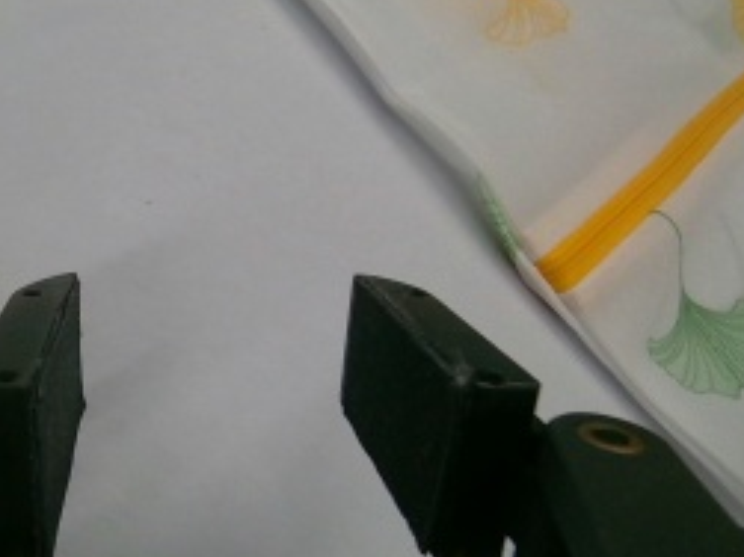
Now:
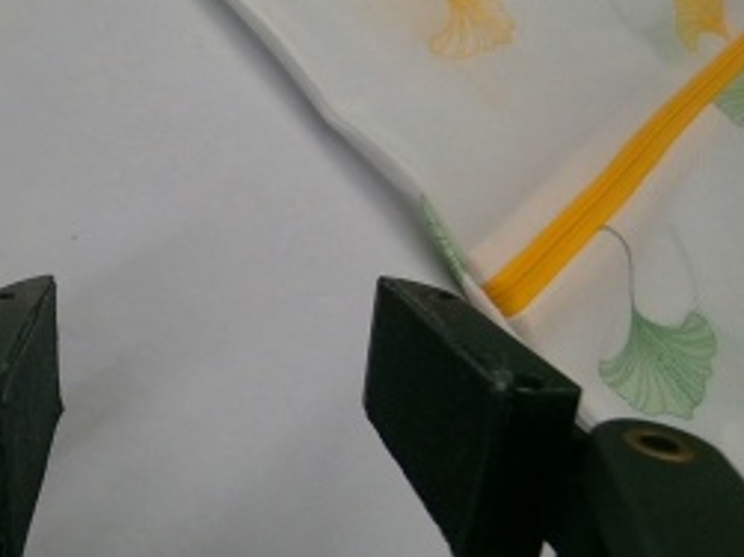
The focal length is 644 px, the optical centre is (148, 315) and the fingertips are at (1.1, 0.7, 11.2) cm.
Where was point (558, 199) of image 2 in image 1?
[611, 183]
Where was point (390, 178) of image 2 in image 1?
[446, 158]
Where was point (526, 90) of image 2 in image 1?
[580, 77]
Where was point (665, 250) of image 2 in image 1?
[715, 236]
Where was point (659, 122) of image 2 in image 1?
[712, 112]
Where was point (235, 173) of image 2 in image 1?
[295, 150]
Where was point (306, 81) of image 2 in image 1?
[367, 62]
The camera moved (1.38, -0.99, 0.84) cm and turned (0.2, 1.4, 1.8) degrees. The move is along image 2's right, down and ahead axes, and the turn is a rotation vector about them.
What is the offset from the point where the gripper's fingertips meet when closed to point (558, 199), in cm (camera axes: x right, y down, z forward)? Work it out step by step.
Same point in image 1: (611, 183)
Lens distortion: small
Without the rotation = (611, 183) rotated by (-0.2, -1.4, -1.8) degrees = (583, 174)
Parallax in x = 583 - 558 = 25 px
Pixels from centre = 583 - 148 = 435 px
Depth = (focal length * move right - pixels from centre * move ahead) / parallax = (644 * 1.38 - 435 * 0.84) / 25 = (888.72 - 365.4) / 25 = 523.32 / 25 = 20.9 cm
Right of the camera = (x - centre x) * depth / focal length = (558 - 148) * 20.9 / 644 = 13.3 cm
Down from the camera = (y - centre y) * depth / focal length = (199 - 315) * 20.9 / 644 = -3.8 cm
Offset = (right, down, depth) - fingertips = (13.3, -3.8, 20.9) - (1.1, 0.7, 11.2) = (12.2, -4.5, 9.7) cm
Between the fingers? no
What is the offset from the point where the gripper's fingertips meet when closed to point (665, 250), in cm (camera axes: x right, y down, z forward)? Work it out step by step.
Same point in image 1: (715, 236)
Lens distortion: small
Without the rotation = (715, 236) rotated by (-0.2, -1.4, -1.8) degrees = (685, 223)
Parallax in y = 223 - 250 = -27 px
Pixels from centre = 223 - 315 = -92 px
Depth = (focal length * move down - pixels from centre * move ahead) / parallax = (644 * (-0.99) - (-92) * 0.84) / (-27) = (-637.56 - (-77.28)) / (-27) = -560.28 / (-27) = 20.8 cm
Right of the camera ~ 16.9 cm
Down from the camera ~ -2.1 cm
Offset = (right, down, depth) - fingertips = (16.9, -2.1, 20.8) - (1.1, 0.7, 11.2) = (15.8, -2.8, 9.6) cm
Between the fingers? no
